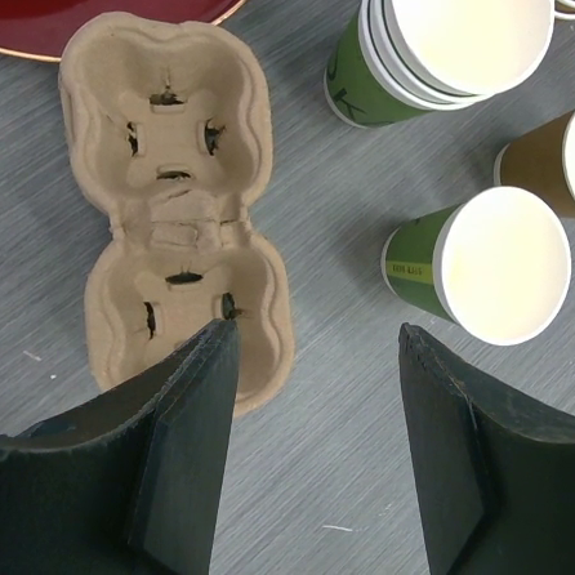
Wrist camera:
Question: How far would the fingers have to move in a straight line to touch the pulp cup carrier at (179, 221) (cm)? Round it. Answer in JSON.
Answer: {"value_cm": 13}

